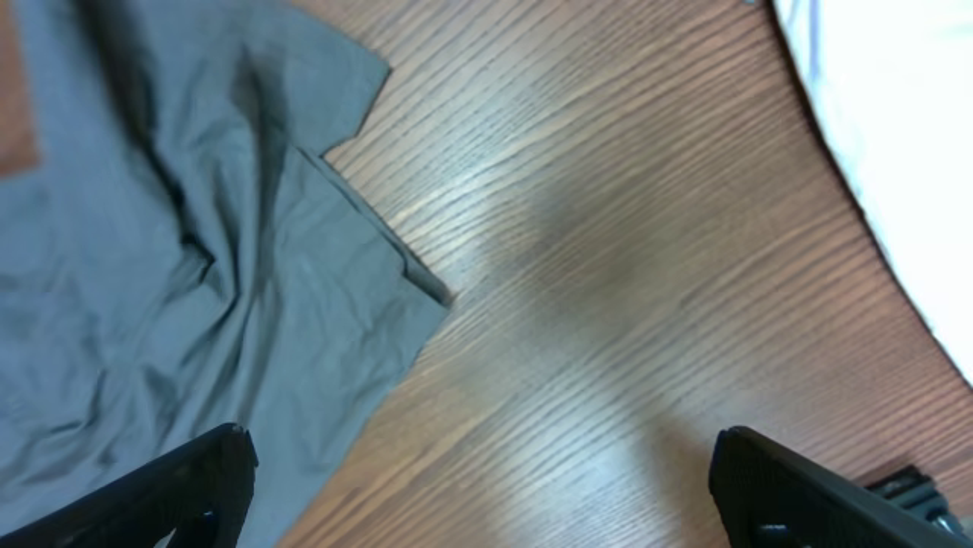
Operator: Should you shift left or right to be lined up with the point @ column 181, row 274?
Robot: left
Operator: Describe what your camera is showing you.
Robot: A rumpled grey-blue cloth lies on the left of a brown wood-grain surface, with something white at the upper right and two black gripper fingers at the bottom.
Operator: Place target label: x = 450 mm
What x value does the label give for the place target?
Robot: The label gives an x value of 450 mm.
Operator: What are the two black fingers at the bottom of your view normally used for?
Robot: They are used for gripping and holding objects.
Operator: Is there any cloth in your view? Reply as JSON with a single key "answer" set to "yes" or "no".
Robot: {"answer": "yes"}
